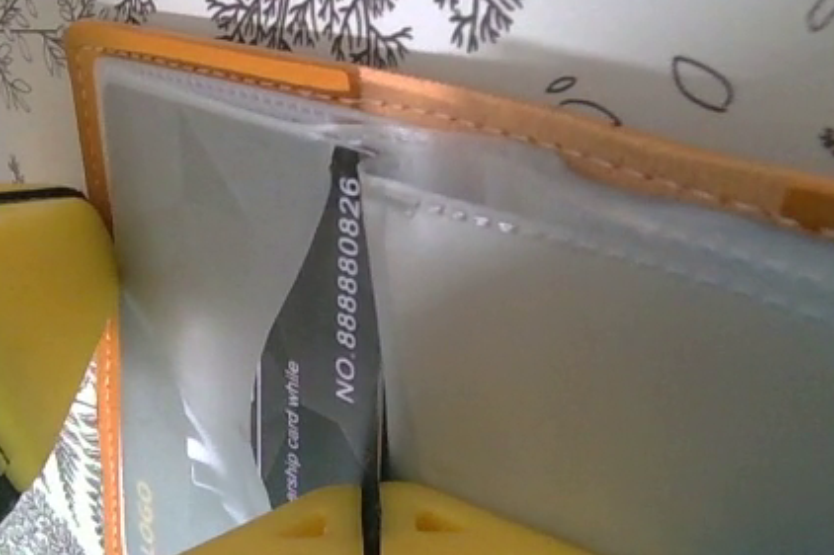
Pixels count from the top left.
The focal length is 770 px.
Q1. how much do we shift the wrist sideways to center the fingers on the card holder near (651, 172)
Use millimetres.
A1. 23 mm right

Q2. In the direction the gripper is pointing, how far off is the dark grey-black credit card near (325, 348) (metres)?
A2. 0.008 m

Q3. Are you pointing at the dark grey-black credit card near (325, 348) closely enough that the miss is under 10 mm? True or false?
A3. false

